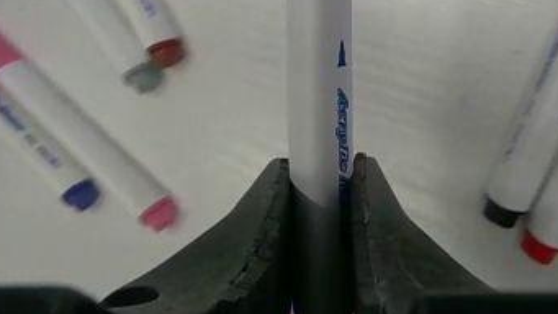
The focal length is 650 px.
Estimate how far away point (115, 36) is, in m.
0.23
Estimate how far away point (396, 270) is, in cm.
8.3
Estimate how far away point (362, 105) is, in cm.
20.6
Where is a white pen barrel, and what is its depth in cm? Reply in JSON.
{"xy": [319, 71], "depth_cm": 12.1}
